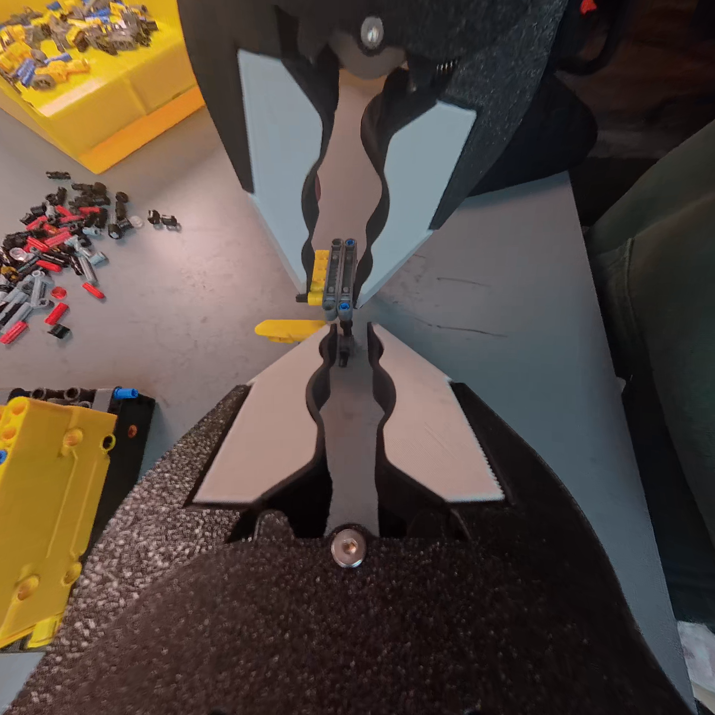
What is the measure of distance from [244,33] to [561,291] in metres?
0.212

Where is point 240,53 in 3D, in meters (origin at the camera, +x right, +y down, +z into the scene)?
(-0.032, -0.082, 0.081)

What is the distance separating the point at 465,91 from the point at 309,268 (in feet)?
0.294

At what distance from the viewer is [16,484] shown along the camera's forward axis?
3.87 inches

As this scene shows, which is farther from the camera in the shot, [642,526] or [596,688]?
[642,526]

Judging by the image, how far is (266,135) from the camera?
0.317 feet

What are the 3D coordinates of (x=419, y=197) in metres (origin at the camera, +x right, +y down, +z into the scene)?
(0.023, -0.059, 0.112)

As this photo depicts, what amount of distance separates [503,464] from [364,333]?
132mm

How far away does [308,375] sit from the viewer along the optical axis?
10.0 centimetres

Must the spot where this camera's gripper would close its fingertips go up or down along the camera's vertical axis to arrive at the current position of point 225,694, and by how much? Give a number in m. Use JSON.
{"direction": "down", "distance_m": 0.057}

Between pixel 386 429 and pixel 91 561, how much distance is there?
6.5 cm

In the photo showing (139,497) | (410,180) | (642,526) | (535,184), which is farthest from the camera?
(535,184)

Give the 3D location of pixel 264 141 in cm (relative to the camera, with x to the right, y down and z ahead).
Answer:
(-3.0, -7.0, 9.8)

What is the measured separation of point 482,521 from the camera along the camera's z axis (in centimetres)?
6.0

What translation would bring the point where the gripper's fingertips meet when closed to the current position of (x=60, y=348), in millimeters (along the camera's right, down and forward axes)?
(-187, 9, 37)

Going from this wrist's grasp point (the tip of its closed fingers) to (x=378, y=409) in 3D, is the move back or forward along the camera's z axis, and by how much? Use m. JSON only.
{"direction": "forward", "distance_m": 0.022}

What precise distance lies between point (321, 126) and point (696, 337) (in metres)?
0.173

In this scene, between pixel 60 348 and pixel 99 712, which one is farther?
pixel 60 348

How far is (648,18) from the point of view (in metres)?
1.576

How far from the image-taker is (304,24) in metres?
0.075

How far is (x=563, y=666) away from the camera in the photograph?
0.040m

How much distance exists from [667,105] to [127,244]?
2180 millimetres

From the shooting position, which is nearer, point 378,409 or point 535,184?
point 378,409

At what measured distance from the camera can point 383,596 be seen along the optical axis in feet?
0.152

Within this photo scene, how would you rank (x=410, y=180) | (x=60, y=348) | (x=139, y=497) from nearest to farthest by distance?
(x=139, y=497), (x=410, y=180), (x=60, y=348)

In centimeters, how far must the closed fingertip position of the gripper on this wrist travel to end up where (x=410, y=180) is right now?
6.9

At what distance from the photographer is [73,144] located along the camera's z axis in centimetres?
20.9
